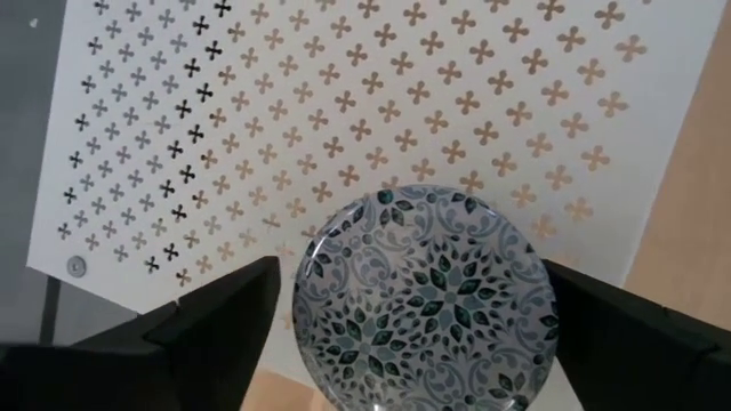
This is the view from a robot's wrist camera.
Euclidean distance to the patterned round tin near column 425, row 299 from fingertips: 26 mm
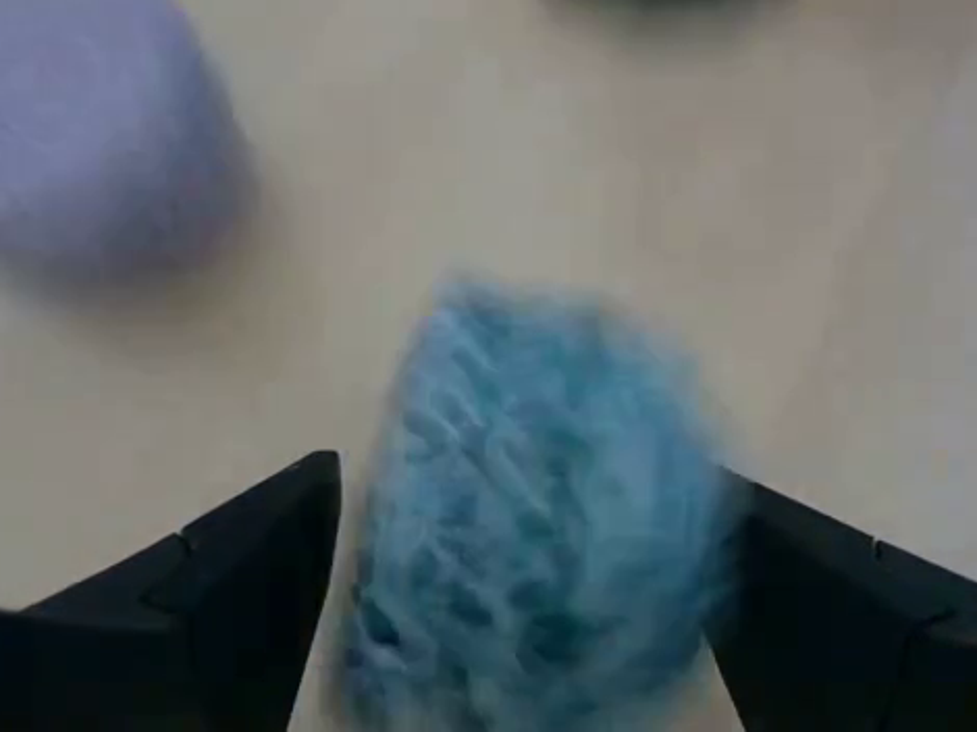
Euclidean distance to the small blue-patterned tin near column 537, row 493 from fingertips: 25 mm
